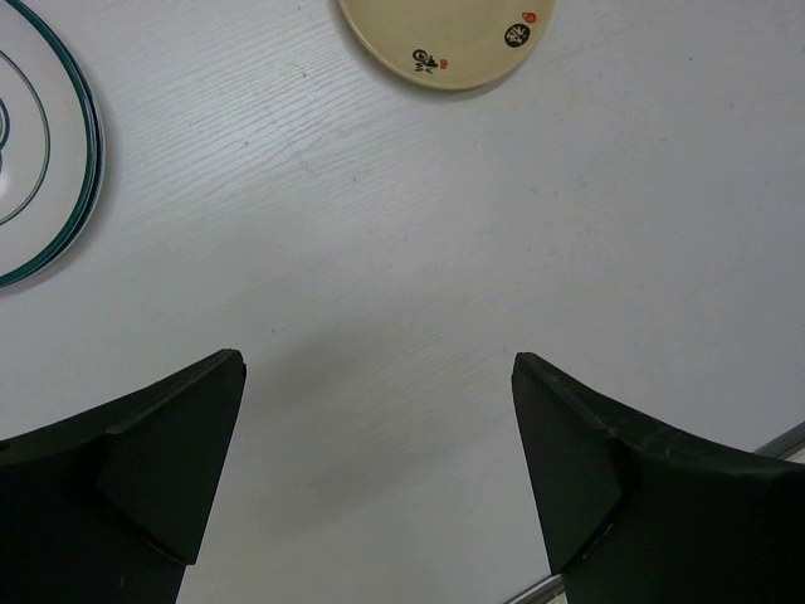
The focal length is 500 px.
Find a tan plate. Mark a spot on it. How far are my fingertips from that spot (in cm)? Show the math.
Where the fingertips would meet: at (375, 362), depth ≈ 14.9 cm
Tan plate: at (448, 44), depth ≈ 33.3 cm
Forward = object depth - fingertip depth = 33.3 - 14.9 = 18.4 cm
Right of the fingertips ≈ 4.3 cm
Down from the fingertips ≈ -19.5 cm
Total distance = √(forward² + right² + down²) = √(18.4² + 4.3² + (-19.5)²) = 27.2 cm
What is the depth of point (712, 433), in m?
0.434
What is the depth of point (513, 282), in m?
0.370
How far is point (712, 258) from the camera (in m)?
0.405
